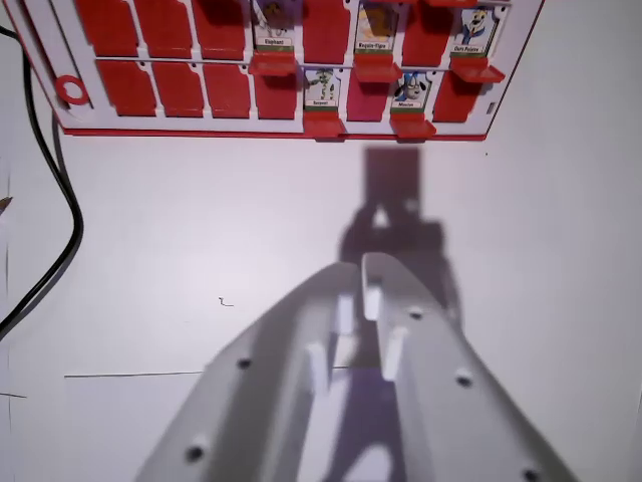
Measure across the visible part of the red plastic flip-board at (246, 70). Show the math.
Physical span ≈ 30.4 cm
Edges: (35, 70), (514, 70)
Span in the image = 514 - 35 = 479 px
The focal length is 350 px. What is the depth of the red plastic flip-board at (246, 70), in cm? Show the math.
Depth = focal length × physical span / span in the image = 350 × 30.4 / 479 = 22.2 cm
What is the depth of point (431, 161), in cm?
27.2
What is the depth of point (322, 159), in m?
0.27
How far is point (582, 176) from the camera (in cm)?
28.1
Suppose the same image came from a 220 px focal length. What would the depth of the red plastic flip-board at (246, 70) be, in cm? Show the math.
Depth = focal length × physical span / span in the image = 220 × 30.4 / 479 = 14.0 cm
